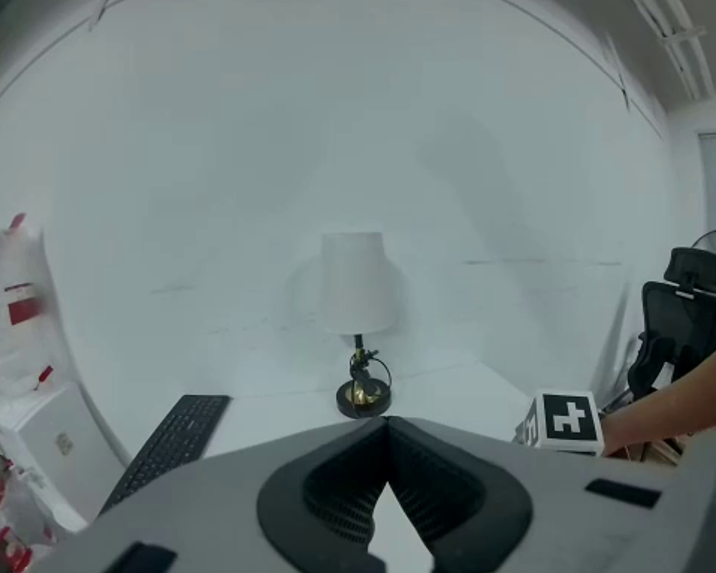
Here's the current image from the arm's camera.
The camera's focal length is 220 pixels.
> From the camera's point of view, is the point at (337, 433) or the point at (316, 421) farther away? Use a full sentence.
Of the point at (316, 421) and the point at (337, 433), the camera is farther from the point at (316, 421).
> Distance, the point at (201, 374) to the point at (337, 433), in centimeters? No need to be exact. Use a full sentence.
The point at (201, 374) and the point at (337, 433) sit about 61 centimetres from each other.
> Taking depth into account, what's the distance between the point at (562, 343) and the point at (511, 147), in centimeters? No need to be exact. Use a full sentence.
The straight-line distance between the point at (562, 343) and the point at (511, 147) is 75 centimetres.
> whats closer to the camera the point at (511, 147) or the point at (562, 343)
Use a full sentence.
Of the point at (511, 147) and the point at (562, 343), the lower depth value goes to the point at (511, 147).
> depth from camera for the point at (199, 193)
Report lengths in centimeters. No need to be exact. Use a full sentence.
The photo places the point at (199, 193) at a depth of 45 centimetres.
